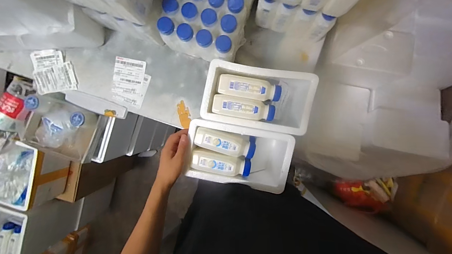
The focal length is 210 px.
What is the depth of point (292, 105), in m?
0.50
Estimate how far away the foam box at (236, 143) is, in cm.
58.0
